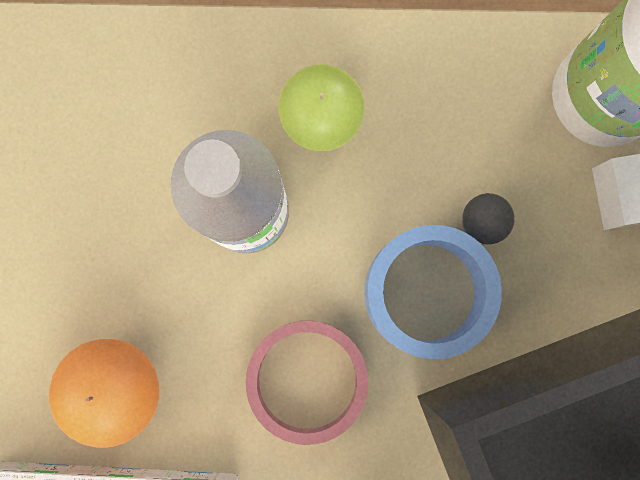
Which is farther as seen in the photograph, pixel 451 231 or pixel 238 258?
pixel 238 258

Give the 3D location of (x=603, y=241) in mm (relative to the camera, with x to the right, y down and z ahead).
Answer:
(226, 1, 659)

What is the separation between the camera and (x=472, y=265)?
63.2 cm

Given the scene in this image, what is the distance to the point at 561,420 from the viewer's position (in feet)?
2.117

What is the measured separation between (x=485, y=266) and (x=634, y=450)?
19.3 cm

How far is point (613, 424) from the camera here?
64.5 centimetres

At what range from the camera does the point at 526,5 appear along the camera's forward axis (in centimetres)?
137.0

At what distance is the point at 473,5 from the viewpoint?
4.493 ft

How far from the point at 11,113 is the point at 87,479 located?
295 millimetres

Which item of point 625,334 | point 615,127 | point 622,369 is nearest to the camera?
point 622,369

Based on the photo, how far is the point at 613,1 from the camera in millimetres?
1370

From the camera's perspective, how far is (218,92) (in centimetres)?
66.8

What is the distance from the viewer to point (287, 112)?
61.6 cm

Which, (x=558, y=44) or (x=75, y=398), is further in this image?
(x=558, y=44)

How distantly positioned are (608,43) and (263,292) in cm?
31.1

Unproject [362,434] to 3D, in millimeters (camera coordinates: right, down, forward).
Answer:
(33, 152, 647)

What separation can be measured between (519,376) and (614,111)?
196 mm
